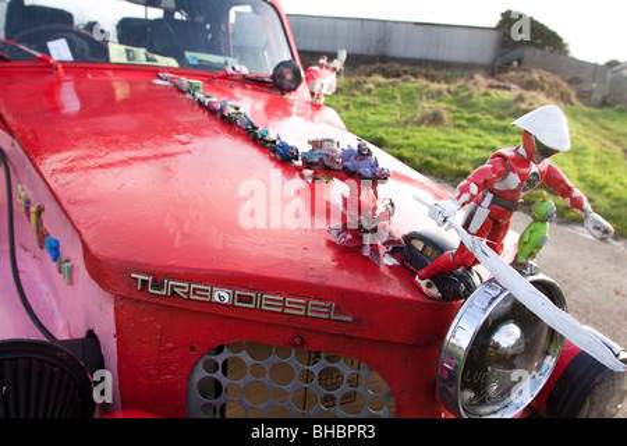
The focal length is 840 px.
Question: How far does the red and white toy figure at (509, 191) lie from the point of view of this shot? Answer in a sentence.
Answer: The range from the camera to the red and white toy figure at (509, 191) is 1.16 m.

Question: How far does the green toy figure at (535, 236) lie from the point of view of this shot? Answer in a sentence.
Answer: The range from the camera to the green toy figure at (535, 236) is 1.16 m.

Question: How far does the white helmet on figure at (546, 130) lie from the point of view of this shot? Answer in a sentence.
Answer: The range from the camera to the white helmet on figure at (546, 130) is 1.12 m.

